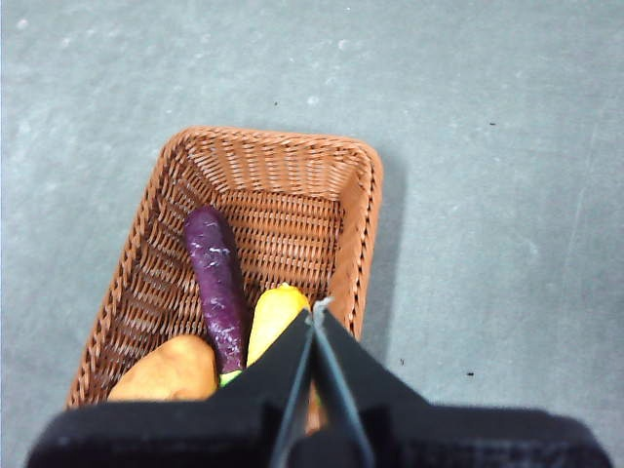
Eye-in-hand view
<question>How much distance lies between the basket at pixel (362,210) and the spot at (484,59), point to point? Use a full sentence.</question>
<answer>The basket at pixel (362,210) and the spot at (484,59) are 25.5 cm apart.</answer>
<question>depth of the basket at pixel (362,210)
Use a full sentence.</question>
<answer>The basket at pixel (362,210) appears at a camera distance of 34.3 cm.</answer>
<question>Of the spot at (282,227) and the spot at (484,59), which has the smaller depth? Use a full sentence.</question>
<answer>Depth-wise, of the spot at (282,227) and the spot at (484,59), the nearer is the spot at (282,227).</answer>
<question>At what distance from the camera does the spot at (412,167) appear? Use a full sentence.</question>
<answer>The range from the camera to the spot at (412,167) is 42.9 cm.</answer>
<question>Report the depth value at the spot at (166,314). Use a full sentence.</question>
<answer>From where the picture was taken, the spot at (166,314) is about 36.3 cm away.</answer>
